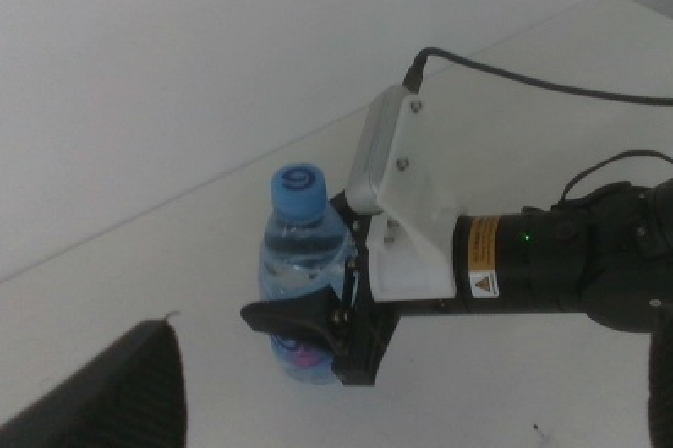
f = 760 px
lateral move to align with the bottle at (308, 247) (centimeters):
left 5.2
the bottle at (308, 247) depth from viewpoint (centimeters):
44.1
